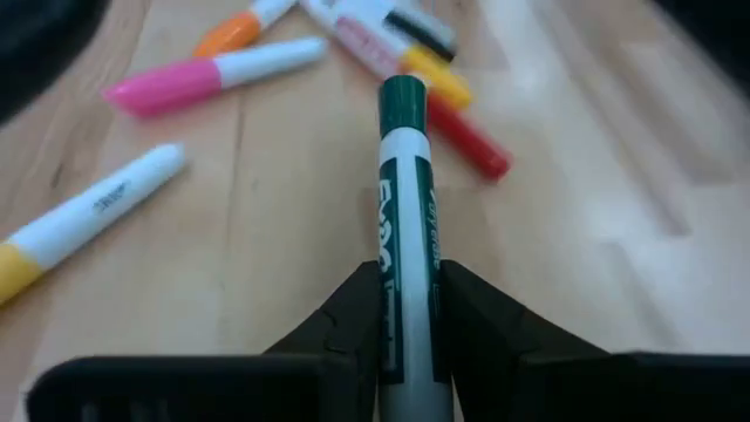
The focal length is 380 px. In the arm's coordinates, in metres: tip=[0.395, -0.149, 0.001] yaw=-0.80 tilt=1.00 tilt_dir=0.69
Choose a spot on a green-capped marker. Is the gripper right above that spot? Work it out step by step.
Green-capped marker: pixel (408, 223)
Going straight down, the gripper lands at: (412, 280)
Gap right in the picture ≈ -0.004 m
Gap up in the picture ≈ 0.009 m
Picture right, in the arm's axes = (cos(yaw), sin(yaw)) = (cos(-0.80), sin(-0.80)) = (0.697, -0.717)
Picture up, in the arm's axes = (-sin(yaw), cos(yaw)) = (0.717, 0.697)
Move = gap right × picture right + gap up × picture up = -0.004 × (0.697, -0.717) + 0.009 × (0.717, 0.697) = (0.004, 0.009) m
Target = tip + move = (0.395, -0.149) + (0.004, 0.009) = (0.399, -0.140) m
Length of the move = √(0.004² + 0.009²) = 0.010 m
Lined up (within 0.02 m)? 0.010 < 0.02, so yes
